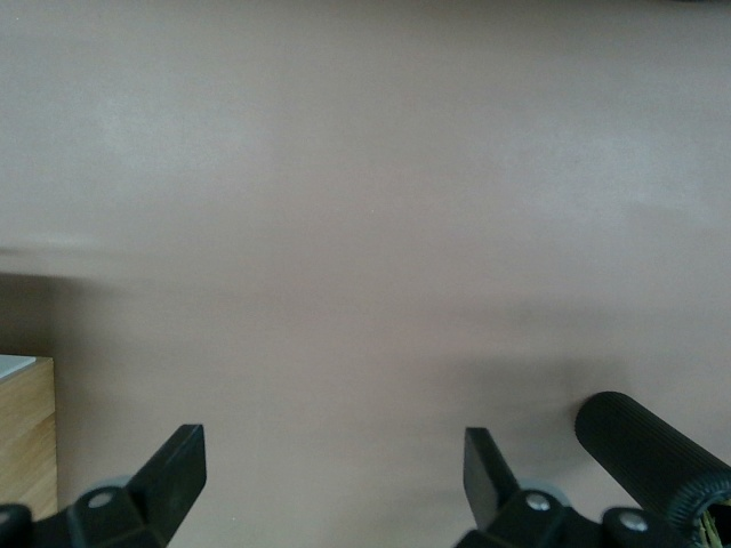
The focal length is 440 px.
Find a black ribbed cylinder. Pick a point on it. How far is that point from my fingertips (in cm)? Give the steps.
Where the fingertips would meet: at (339, 436), depth ≈ 16.4 cm
Black ribbed cylinder: at (674, 478), depth ≈ 44.3 cm
Forward = object depth - fingertip depth = 44.3 - 16.4 = 27.9 cm
Right of the fingertips ≈ 32.1 cm
Down from the fingertips ≈ 14.6 cm
Distance = √(forward² + right² + down²) = √(27.9² + 32.1² + 14.6²) = 45.0 cm
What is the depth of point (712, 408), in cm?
61.6
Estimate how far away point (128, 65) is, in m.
0.509
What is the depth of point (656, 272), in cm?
58.0
